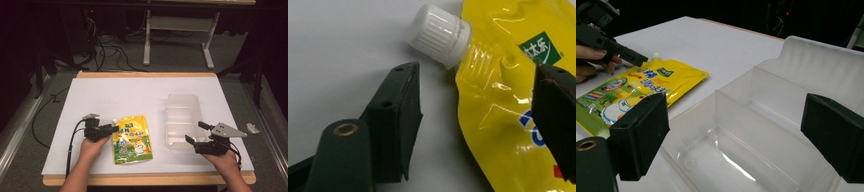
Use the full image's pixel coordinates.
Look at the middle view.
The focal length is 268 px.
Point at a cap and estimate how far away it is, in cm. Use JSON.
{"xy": [437, 34], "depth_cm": 11.6}
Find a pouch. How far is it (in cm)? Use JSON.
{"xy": [499, 94], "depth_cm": 10.4}
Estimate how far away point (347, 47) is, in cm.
11.2
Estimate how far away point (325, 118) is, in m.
0.095
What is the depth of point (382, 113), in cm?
6.7
